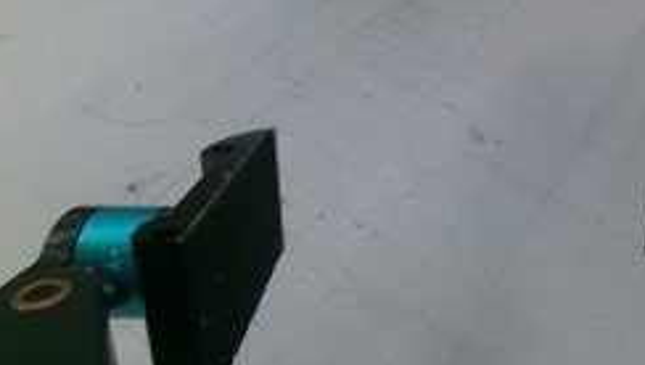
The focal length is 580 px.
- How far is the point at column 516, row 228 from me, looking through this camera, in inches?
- It's 8.8 inches away.
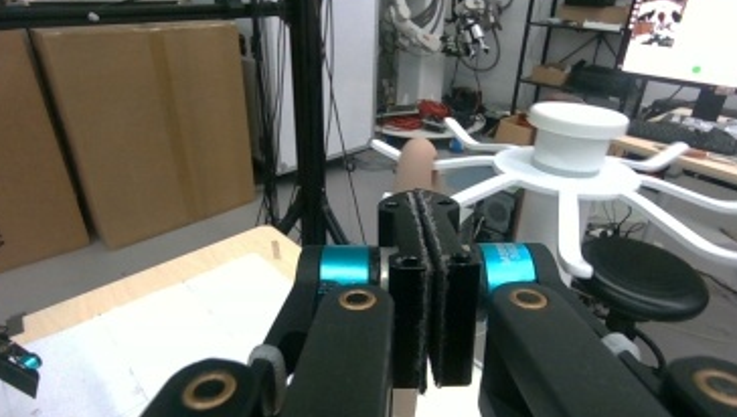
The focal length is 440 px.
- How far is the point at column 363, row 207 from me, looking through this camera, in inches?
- It's 93.2 inches away.
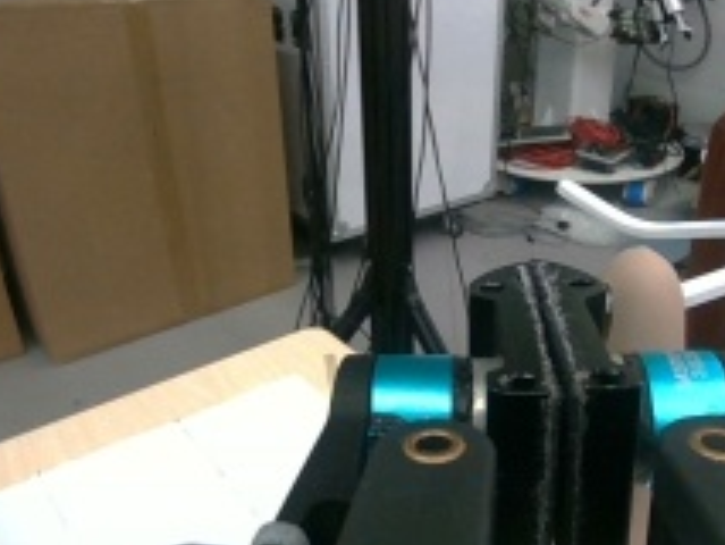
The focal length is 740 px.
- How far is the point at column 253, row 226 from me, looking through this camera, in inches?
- It's 89.3 inches away.
